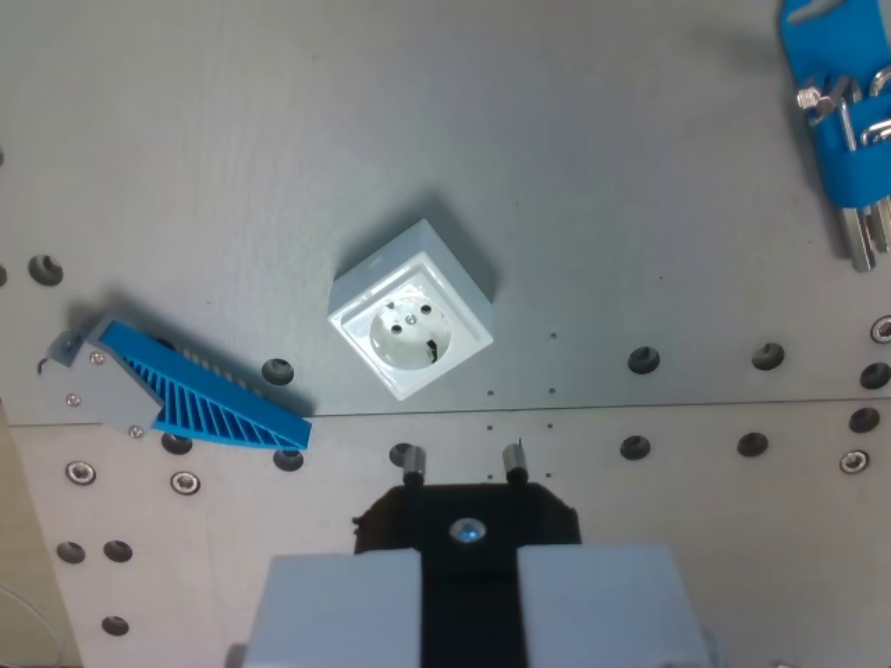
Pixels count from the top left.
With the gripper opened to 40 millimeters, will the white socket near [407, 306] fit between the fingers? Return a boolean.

False

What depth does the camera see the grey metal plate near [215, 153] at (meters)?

0.423 meters.

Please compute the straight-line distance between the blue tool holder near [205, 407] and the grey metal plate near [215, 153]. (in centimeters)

13.7 centimeters.

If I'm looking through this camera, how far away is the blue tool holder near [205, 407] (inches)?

18.3 inches.

